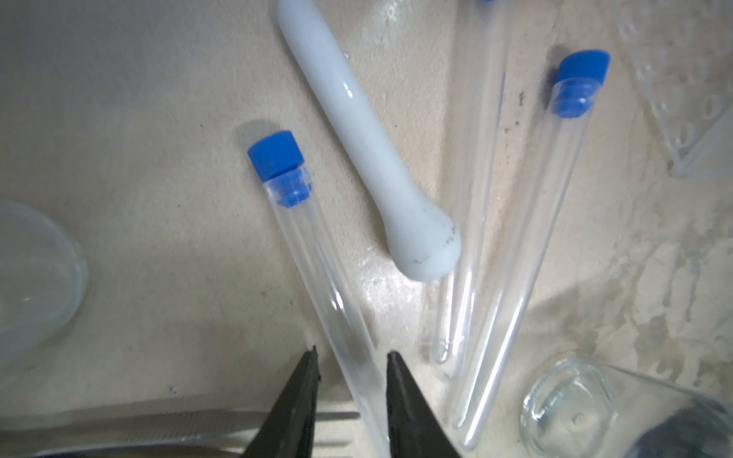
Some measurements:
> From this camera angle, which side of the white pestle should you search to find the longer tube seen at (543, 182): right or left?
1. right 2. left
1
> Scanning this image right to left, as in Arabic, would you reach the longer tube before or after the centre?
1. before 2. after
1
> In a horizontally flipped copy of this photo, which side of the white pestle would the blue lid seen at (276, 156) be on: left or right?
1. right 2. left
1
